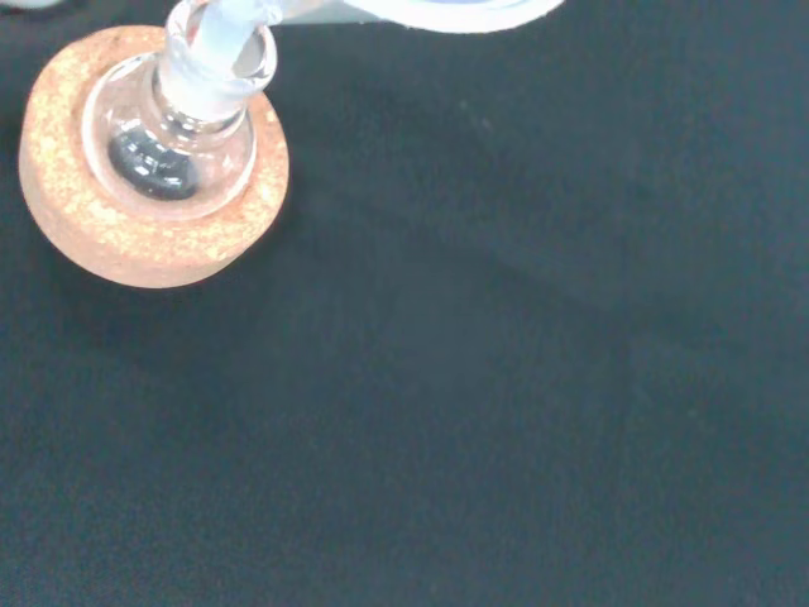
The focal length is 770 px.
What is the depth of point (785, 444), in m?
0.397
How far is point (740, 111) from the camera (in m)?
0.439
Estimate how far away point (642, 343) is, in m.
0.363
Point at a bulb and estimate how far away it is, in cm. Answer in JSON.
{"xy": [167, 125], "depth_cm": 21.3}
